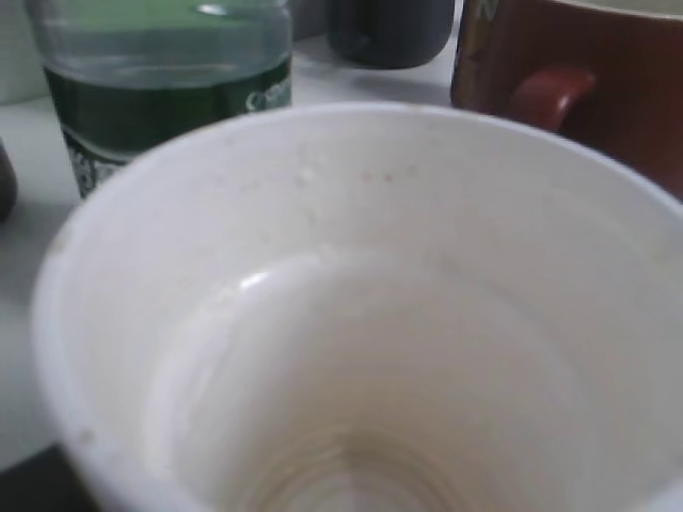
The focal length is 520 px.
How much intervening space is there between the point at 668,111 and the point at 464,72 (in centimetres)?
13.5

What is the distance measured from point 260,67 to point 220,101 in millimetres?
13

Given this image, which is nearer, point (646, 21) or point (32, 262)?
point (646, 21)

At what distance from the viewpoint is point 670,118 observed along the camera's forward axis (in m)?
0.157

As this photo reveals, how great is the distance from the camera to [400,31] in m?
0.329

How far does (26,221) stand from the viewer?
0.642 ft

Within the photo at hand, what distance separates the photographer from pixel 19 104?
0.286m

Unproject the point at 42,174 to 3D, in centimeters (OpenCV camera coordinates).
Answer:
(-12.7, -2.7, 22.5)

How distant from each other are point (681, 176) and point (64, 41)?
17.7 centimetres

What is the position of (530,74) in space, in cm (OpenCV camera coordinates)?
(6.0, -5.2, 16.8)

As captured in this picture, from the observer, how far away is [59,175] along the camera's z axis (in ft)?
0.737

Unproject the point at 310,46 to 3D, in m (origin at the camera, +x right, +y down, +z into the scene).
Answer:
(-0.023, -0.140, 0.385)

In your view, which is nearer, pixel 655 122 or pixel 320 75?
pixel 655 122

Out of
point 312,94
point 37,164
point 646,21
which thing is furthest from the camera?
point 312,94

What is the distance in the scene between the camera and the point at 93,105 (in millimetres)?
110

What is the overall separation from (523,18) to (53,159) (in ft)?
0.659

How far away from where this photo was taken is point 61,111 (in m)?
0.117

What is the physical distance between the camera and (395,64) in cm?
34.4

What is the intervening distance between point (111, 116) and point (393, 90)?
230mm

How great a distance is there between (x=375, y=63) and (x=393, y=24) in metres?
0.028

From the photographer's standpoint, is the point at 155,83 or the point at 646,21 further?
the point at 646,21

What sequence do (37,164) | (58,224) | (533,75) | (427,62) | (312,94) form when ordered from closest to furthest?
(533,75)
(58,224)
(37,164)
(312,94)
(427,62)

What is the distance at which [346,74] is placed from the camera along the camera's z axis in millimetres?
337
